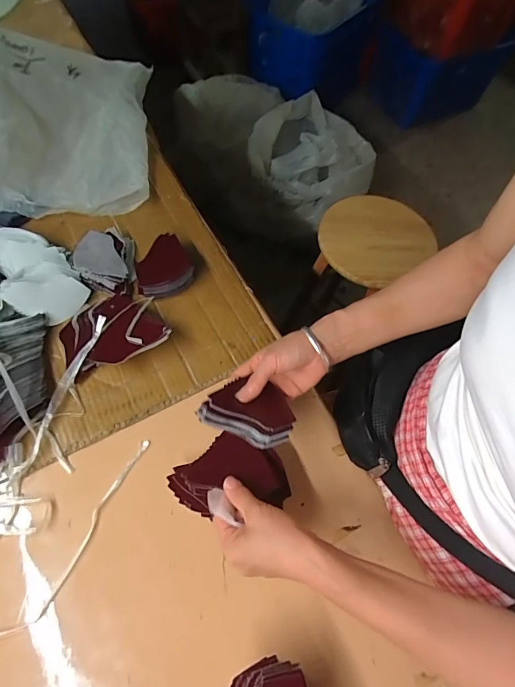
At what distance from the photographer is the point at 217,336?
0.576m

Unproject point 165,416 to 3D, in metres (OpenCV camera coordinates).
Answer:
(-0.122, 0.097, 0.518)

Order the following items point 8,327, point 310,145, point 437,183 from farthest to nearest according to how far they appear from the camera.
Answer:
point 437,183 > point 310,145 > point 8,327

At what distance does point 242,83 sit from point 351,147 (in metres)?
0.558

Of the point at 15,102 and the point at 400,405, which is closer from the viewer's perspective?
the point at 400,405

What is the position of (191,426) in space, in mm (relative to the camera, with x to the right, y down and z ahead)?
(-85, 108, 509)

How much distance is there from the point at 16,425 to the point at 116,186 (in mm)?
434

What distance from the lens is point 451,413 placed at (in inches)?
13.97

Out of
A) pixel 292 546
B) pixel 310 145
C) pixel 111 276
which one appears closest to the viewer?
pixel 292 546

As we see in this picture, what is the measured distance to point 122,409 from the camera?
52.2 centimetres

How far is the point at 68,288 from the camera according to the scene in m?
0.573

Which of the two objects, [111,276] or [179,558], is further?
[111,276]

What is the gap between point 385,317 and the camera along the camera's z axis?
434 mm

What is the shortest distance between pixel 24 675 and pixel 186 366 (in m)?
0.368

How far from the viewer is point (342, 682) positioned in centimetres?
39.2

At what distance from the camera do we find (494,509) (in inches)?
12.36

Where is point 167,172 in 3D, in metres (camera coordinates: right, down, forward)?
(-0.169, -0.322, 0.737)

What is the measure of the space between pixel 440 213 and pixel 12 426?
201.8 cm

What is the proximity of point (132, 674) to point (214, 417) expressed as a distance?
0.870 feet

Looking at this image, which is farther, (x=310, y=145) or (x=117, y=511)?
(x=310, y=145)

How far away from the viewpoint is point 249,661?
402 millimetres

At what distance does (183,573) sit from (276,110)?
1715mm

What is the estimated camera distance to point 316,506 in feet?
1.555
